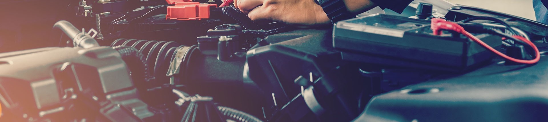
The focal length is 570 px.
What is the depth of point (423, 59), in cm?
71.4
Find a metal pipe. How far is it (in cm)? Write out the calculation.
Location: (76, 35)
Opposite edges: (55, 22), (98, 46)
Apparent size = sqrt((98 - 55)^2 + (46 - 22)^2) = 49 px
Actual size: about 7.1 cm
Depth = focal length * actual size / apparent size = 570 * 7.1 / 49 = 82.6 cm
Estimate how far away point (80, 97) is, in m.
0.729
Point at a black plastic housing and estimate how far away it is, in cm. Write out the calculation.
Location: (409, 44)
Opposite edges: (333, 34), (493, 54)
Apparent size = sqrt((493 - 333)^2 + (54 - 34)^2) = 161 px
Actual size: about 20.4 cm
Depth = focal length * actual size / apparent size = 570 * 20.4 / 161 = 72.2 cm
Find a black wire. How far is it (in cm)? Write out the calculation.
Location: (493, 20)
Opposite edges: (460, 21), (519, 33)
Apparent size = sqrt((519 - 460)^2 + (33 - 21)^2) = 60 px
Actual size: about 8.0 cm
Depth = focal length * actual size / apparent size = 570 * 8.0 / 60 = 76.0 cm
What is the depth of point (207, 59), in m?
0.917
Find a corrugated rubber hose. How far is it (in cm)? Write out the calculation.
Location: (135, 64)
Opposite edges: (124, 46), (145, 88)
Apparent size = sqrt((145 - 124)^2 + (88 - 46)^2) = 47 px
Actual size: about 7.2 cm
Depth = focal length * actual size / apparent size = 570 * 7.2 / 47 = 87.3 cm
